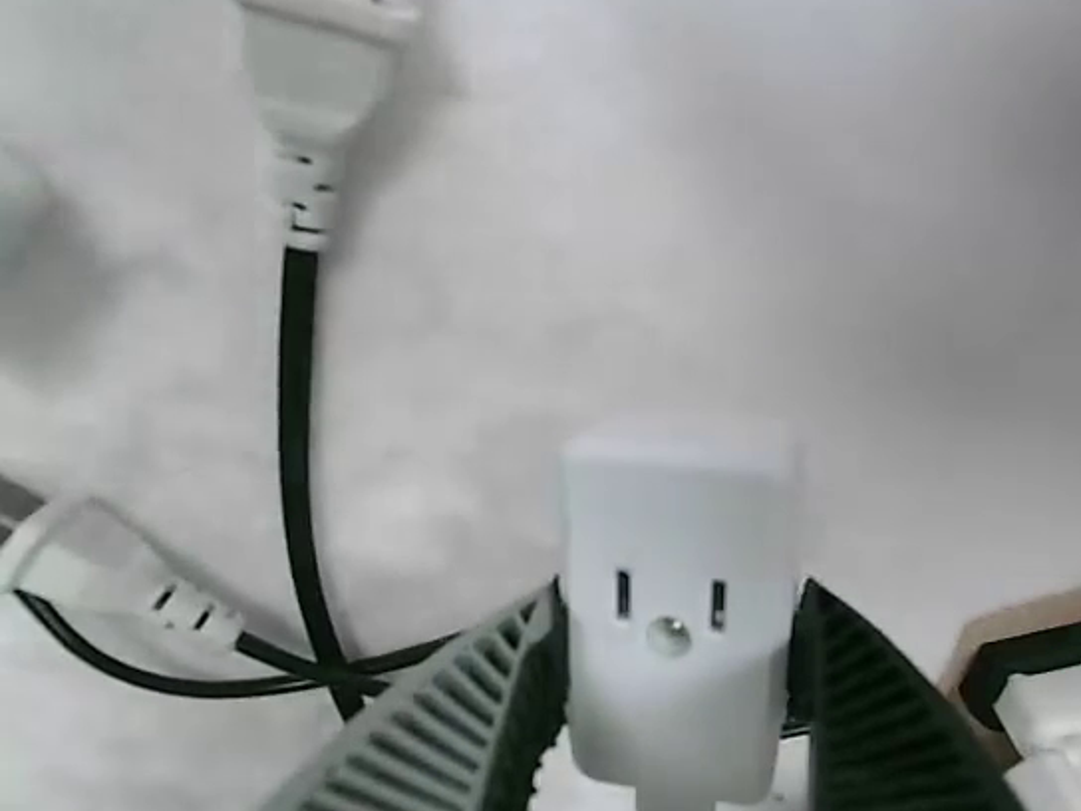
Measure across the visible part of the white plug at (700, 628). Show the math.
Physical size ≈ 2.8 cm
Opposite edges: (571, 628), (789, 628)
Apparent size = 789 - 571 = 218 px
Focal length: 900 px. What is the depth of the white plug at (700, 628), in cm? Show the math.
Distance = focal length × physical size / apparent size = 900 × 2.8 / 218 = 11.6 cm
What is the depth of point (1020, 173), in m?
0.137
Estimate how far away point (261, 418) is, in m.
0.149
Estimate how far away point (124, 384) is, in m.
0.144
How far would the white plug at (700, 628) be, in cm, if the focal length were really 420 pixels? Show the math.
Distance = focal length × physical size / apparent size = 420 × 2.8 / 218 = 5.4 cm
